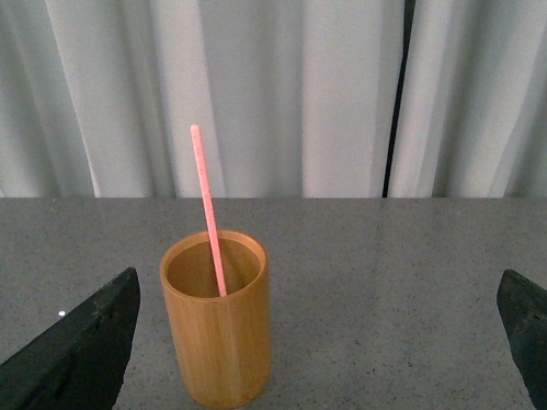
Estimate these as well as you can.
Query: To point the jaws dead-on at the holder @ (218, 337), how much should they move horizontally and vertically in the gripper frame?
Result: 4.9 centimeters left and 18.4 centimeters down to line up with the holder @ (218, 337).
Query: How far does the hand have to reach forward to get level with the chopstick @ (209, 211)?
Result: 22.0 centimeters along the approach axis.
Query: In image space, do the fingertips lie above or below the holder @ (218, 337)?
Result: In the photo, the fingertips are above the holder @ (218, 337).
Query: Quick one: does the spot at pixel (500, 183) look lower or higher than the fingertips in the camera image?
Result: In the camera image, the spot at pixel (500, 183) appears higher than the fingertips.
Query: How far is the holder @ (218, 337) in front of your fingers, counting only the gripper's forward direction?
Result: Roughly 14.1 centimeters.
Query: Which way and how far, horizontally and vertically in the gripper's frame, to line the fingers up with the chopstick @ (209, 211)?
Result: The alignment correction needed for the chopstick @ (209, 211) in the gripper frame is 6.1 centimeters left and 12.7 centimeters down.
